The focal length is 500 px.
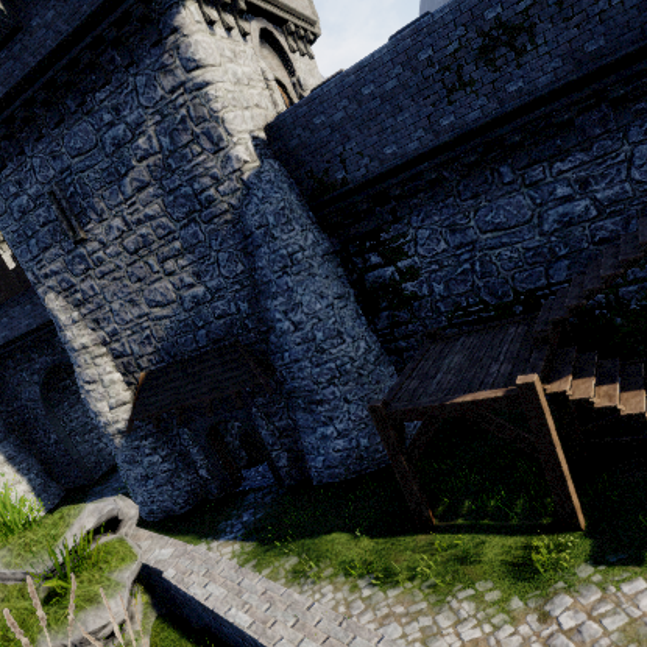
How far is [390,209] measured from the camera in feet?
47.3

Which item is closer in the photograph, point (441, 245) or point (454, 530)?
point (454, 530)

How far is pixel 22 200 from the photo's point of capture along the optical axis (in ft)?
53.0

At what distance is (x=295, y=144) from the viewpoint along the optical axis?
1442 centimetres

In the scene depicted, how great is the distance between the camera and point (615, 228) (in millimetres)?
12239

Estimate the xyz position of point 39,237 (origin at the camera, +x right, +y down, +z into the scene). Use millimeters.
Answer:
(-9572, -2834, 16463)

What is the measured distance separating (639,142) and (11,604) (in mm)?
13740

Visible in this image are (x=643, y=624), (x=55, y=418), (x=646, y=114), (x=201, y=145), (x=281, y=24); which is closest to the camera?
(x=643, y=624)

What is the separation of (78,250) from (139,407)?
220 inches

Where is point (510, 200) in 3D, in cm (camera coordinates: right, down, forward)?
(451, -292, 1299)

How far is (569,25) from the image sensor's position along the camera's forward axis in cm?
1095

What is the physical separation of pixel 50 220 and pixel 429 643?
15984mm

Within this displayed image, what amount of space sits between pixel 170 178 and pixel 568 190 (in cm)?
1018

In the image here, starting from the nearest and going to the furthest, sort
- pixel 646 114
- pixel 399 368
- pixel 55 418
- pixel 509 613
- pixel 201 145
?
pixel 509 613 → pixel 646 114 → pixel 201 145 → pixel 399 368 → pixel 55 418

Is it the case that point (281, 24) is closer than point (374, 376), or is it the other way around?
point (374, 376)

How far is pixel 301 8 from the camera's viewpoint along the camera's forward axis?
65.4 feet

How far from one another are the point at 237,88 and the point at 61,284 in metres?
8.82

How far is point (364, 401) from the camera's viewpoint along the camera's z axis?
14.2m

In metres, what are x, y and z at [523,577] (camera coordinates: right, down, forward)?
(3.59, 4.62, 8.88)

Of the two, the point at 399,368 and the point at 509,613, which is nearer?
the point at 509,613

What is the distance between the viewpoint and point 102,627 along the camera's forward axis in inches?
183

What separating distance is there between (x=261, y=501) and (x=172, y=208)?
31.7 ft

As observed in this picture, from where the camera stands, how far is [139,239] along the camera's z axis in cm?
1528
